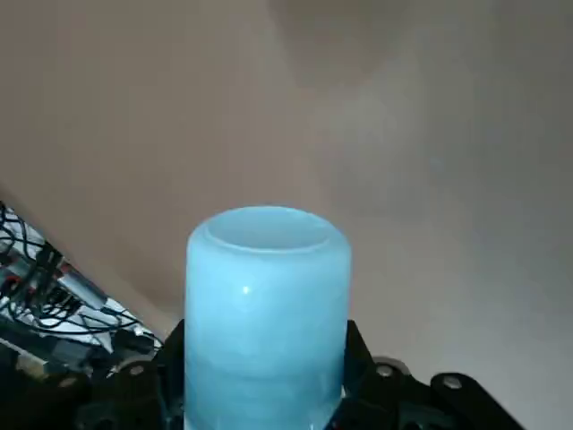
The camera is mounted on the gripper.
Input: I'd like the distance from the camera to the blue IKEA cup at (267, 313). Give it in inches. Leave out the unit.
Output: 4.0
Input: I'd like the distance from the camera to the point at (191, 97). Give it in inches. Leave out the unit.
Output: 10.6
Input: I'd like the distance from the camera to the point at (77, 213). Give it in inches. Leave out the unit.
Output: 16.6
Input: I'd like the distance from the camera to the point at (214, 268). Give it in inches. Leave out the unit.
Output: 4.1
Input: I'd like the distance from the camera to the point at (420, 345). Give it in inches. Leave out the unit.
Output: 19.2
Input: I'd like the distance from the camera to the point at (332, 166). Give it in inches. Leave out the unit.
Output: 11.4
